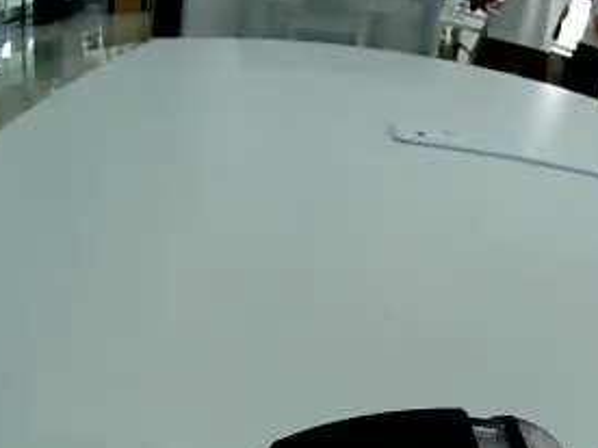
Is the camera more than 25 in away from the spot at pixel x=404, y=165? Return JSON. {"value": false}
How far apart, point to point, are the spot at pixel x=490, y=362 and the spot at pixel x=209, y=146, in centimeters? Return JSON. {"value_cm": 28.9}
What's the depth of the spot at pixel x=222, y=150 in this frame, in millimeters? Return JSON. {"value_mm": 379}
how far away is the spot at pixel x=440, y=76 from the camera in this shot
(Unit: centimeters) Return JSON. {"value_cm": 77.1}
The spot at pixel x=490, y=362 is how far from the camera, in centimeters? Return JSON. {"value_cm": 18.9}
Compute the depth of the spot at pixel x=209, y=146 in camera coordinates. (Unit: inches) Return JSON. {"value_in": 15.3}
